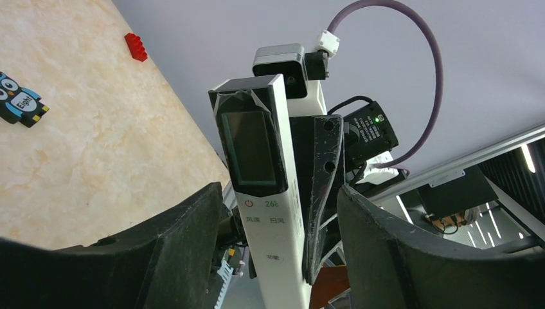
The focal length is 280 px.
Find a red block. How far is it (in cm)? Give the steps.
Position in the image: (135, 47)
Endpoints: (130, 32), (142, 61)
Size in the image = sqrt((142 - 130)**2 + (61 - 32)**2) = 31 px
True size ~ 7.6 cm
Depth = focal length * true size / size in the image = 280 * 7.6 / 31 = 68.6 cm
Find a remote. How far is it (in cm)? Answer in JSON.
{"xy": [277, 238], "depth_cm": 14.9}
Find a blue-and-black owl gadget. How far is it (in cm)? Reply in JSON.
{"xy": [19, 100], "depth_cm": 38.0}
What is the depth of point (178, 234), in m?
0.086
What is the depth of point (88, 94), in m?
0.511
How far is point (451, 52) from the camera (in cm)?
71.2
